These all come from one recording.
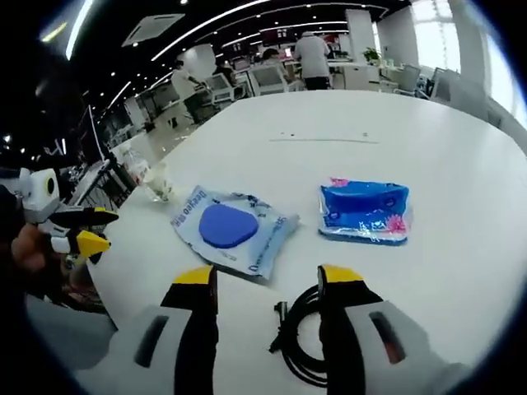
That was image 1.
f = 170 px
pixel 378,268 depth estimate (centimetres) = 17
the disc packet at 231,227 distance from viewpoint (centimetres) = 26
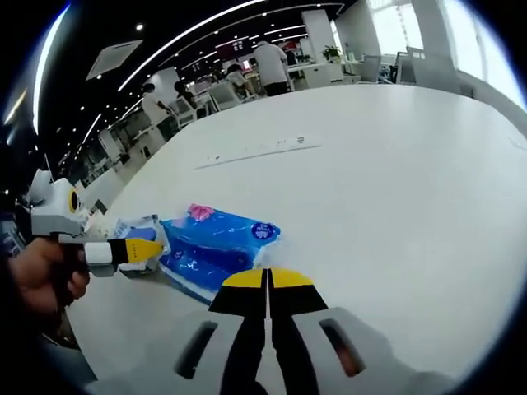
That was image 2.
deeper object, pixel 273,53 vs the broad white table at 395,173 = pixel 273,53
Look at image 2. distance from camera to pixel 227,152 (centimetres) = 41
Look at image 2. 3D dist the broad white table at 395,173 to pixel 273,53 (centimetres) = 247
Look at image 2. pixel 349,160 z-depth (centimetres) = 25
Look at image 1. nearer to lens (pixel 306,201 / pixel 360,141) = pixel 306,201
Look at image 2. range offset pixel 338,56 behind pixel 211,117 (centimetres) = 133
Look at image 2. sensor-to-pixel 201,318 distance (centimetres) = 5
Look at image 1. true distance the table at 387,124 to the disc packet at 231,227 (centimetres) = 52
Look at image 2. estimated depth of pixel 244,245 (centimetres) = 16
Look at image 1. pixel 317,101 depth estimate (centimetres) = 65
